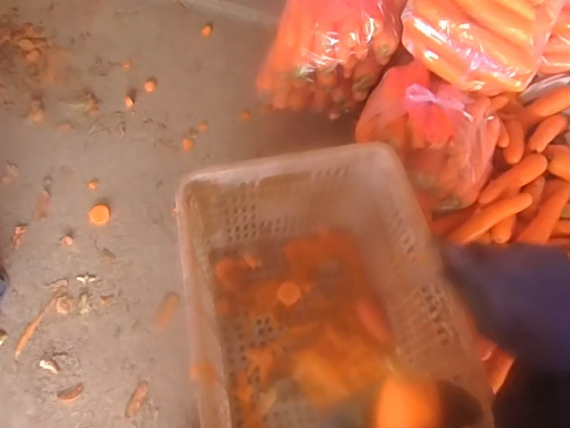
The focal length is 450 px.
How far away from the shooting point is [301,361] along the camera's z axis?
33.63 inches

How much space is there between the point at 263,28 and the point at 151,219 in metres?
0.67

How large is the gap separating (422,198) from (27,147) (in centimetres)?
90.2

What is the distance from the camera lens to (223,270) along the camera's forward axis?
0.92 meters

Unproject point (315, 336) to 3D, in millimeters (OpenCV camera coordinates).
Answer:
(59, 240, 875)

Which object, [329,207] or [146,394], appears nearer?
[146,394]

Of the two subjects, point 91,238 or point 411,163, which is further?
point 91,238

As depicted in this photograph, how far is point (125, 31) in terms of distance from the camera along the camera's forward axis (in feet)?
4.07

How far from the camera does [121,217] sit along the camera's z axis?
3.176ft

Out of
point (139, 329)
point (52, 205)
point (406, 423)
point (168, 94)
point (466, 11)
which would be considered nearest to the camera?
point (406, 423)

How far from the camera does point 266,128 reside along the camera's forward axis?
109.1 centimetres

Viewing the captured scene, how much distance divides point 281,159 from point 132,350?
468 mm

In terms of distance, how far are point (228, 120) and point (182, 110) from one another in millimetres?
126

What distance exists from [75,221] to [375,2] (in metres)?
0.77

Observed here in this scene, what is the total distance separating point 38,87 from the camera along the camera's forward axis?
112.7 centimetres

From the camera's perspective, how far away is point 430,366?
69.7 cm

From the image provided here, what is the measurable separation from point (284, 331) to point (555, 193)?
634mm

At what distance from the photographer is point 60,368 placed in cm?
82.6

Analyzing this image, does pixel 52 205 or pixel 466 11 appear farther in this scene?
pixel 52 205

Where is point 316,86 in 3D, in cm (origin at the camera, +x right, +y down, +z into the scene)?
(7.4, -29.5, 103.3)

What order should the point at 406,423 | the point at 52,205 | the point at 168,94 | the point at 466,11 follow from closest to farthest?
the point at 406,423 < the point at 466,11 < the point at 52,205 < the point at 168,94

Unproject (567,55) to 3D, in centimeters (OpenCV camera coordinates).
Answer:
(63.2, -35.5, 99.9)

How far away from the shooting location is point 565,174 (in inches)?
37.09
